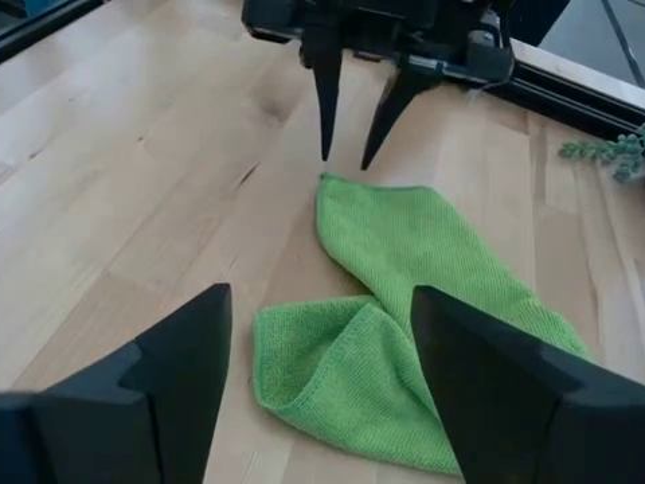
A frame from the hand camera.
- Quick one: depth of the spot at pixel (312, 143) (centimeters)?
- 38.4 centimeters
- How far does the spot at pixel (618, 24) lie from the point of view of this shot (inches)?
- 131.8 inches
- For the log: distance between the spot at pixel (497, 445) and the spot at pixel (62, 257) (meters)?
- 0.255 meters
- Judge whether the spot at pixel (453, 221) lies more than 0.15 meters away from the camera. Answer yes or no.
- yes
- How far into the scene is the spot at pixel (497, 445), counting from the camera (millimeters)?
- 76 millimeters
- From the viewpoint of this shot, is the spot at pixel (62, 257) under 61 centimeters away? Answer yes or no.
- yes
